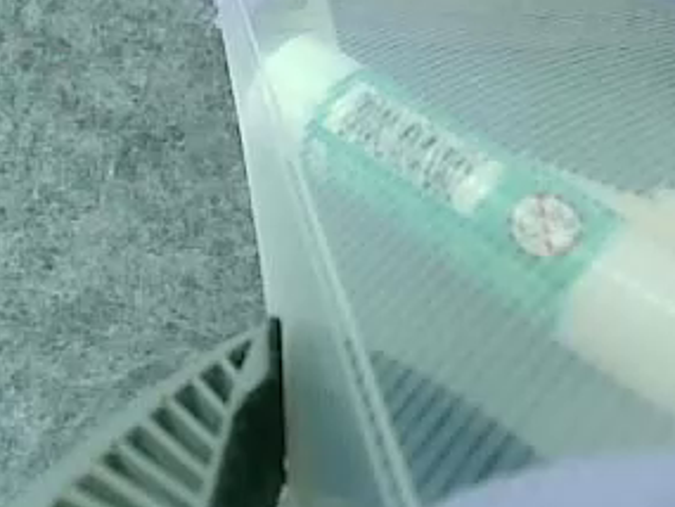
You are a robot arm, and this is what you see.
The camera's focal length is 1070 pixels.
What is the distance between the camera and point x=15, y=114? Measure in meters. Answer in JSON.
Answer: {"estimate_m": 0.252}
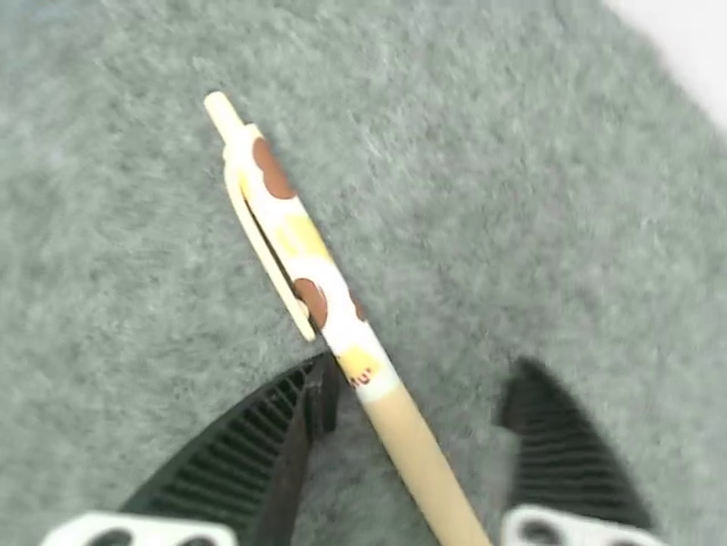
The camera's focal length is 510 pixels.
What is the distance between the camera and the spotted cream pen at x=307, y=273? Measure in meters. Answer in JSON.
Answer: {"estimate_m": 0.111}
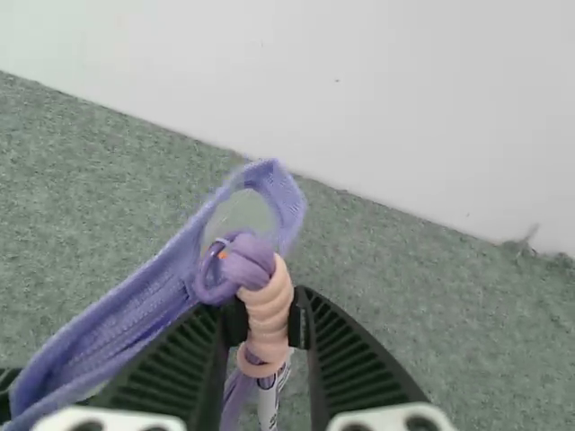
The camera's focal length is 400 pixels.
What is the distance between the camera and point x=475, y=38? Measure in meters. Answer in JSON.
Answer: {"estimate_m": 0.350}
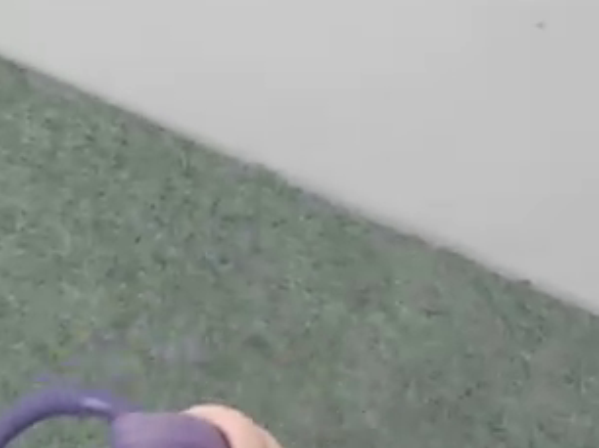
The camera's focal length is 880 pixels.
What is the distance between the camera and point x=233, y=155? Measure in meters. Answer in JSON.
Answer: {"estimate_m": 0.443}
